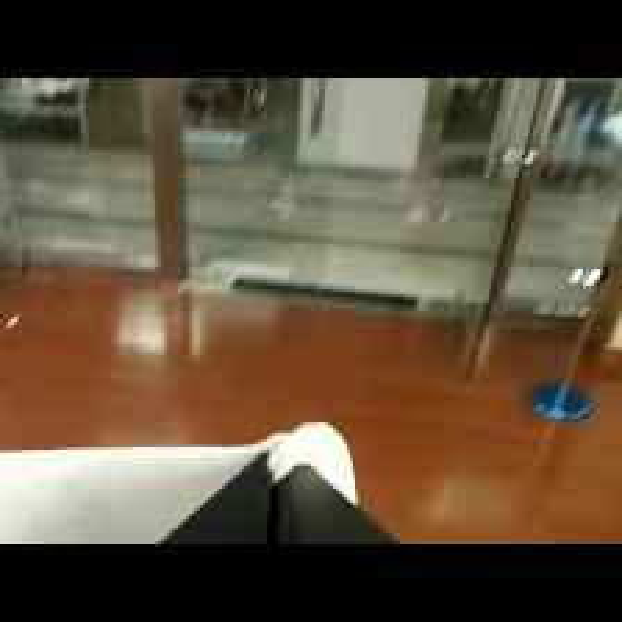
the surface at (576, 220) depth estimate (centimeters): 125
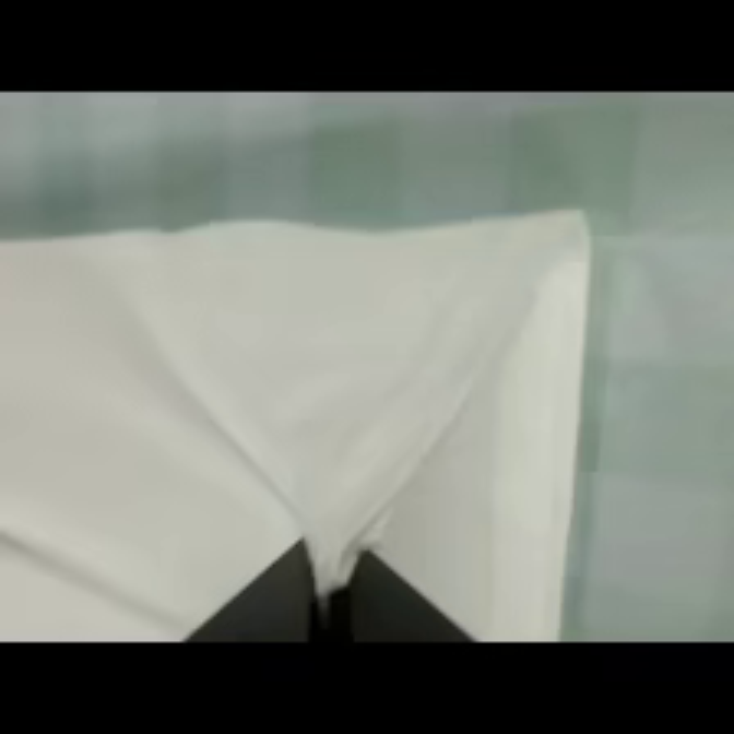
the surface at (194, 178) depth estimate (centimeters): 33
